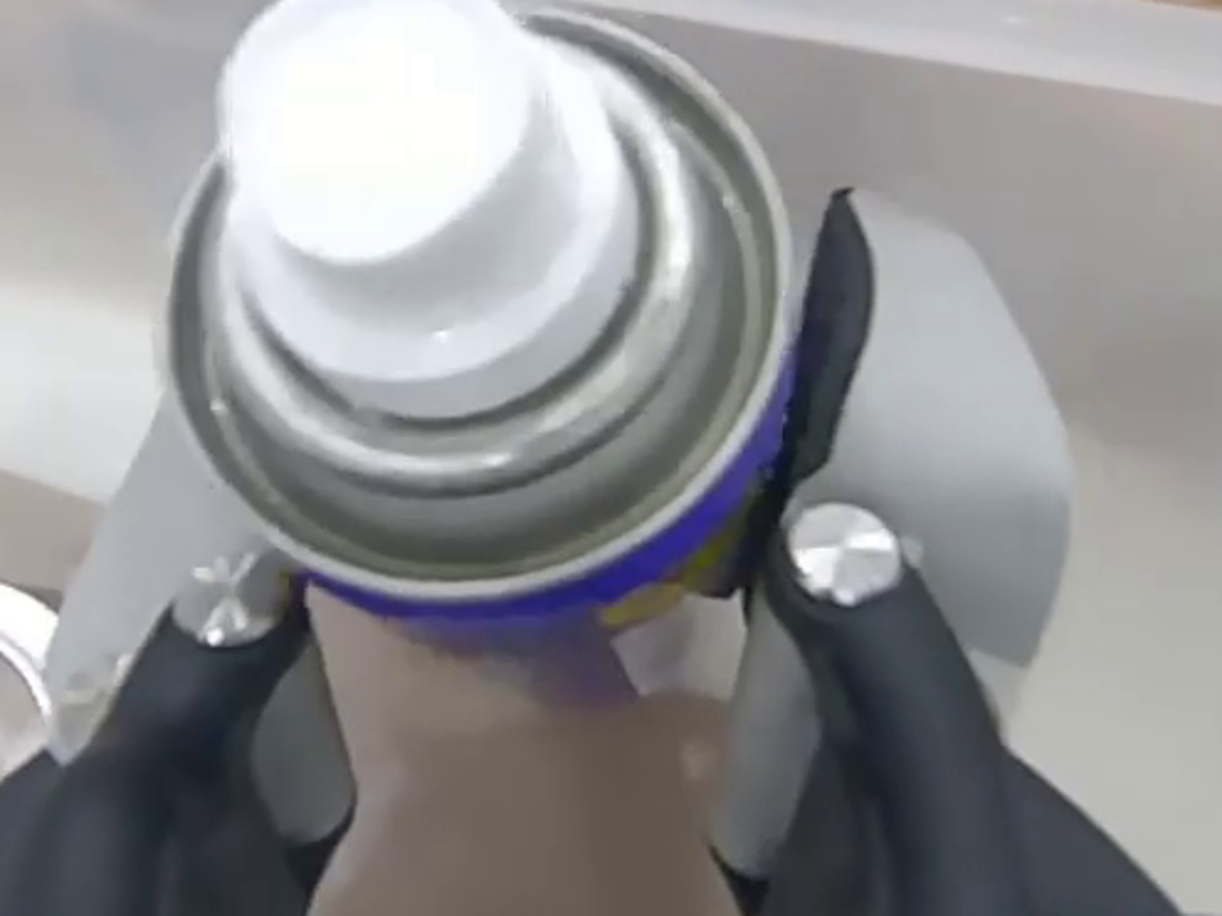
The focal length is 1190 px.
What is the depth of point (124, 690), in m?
0.083
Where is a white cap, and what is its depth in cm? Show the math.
Pixel: (430, 183)
Endpoints: (228, 197), (630, 179)
Size in the image = sqrt((630 - 228)^2 + (197 - 179)^2) = 402 px
Real size ≈ 2.2 cm
Distance = focal length * real size / size in the image = 1190 * 2.2 / 402 = 6.5 cm
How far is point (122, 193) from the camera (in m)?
0.152
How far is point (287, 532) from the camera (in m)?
0.075
